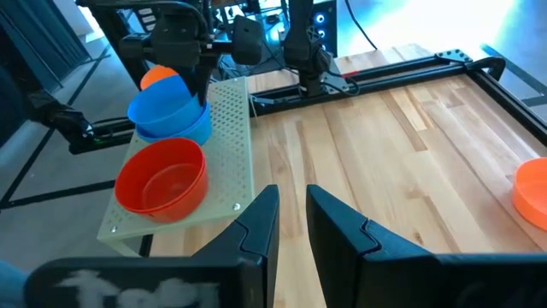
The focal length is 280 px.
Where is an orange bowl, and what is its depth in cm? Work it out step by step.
Pixel: (531, 176)
Endpoints: (529, 161), (529, 221)
Apparent size = 221 - 161 = 60 px
Actual size: about 9.3 cm
Distance from the camera = focal length * actual size / apparent size = 280 * 9.3 / 60 = 43.4 cm
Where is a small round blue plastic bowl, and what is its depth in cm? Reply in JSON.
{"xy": [150, 109], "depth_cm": 45.2}
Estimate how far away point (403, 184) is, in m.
0.491
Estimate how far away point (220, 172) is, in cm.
40.6
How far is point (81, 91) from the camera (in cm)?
283.7
